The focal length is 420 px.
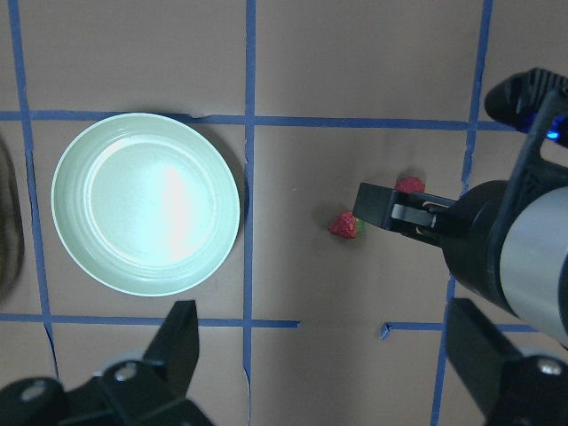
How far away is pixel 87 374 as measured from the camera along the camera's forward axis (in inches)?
19.87

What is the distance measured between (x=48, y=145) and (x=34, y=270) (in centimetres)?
14.5

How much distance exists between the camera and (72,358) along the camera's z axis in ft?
1.637

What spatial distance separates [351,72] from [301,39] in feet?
0.196

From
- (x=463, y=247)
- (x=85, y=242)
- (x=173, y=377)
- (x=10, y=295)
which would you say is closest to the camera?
(x=173, y=377)

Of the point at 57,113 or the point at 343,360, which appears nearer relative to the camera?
the point at 57,113

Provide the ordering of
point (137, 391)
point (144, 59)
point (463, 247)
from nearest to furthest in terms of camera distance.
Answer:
point (137, 391), point (463, 247), point (144, 59)

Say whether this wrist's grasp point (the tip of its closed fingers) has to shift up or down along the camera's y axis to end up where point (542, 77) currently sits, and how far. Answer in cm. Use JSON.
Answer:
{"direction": "up", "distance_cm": 11.5}

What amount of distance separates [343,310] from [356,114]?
0.224 m

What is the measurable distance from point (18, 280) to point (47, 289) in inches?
1.34

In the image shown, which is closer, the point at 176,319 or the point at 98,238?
the point at 176,319

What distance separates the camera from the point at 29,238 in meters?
0.463

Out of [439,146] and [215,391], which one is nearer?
[439,146]

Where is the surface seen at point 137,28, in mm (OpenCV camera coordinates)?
(-153, -181, 413)

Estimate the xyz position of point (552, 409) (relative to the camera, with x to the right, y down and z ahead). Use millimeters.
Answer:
(54, 41, 85)

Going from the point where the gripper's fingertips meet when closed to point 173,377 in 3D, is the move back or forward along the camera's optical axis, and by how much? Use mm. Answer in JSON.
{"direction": "back", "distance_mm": 43}

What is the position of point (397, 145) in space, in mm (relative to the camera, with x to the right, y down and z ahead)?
(113, -69, 442)

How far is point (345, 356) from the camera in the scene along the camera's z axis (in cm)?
50.3

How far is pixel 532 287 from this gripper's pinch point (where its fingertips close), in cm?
10.4

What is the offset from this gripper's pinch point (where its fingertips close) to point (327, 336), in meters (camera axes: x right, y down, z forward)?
(0.031, 0.112, 0.337)

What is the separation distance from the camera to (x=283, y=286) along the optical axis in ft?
1.574

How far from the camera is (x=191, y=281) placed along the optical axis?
454 mm

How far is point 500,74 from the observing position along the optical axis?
42.5 cm

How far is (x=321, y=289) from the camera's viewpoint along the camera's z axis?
1.580ft

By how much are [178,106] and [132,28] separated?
8.6 centimetres

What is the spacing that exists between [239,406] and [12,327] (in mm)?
286

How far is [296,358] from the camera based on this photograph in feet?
1.647
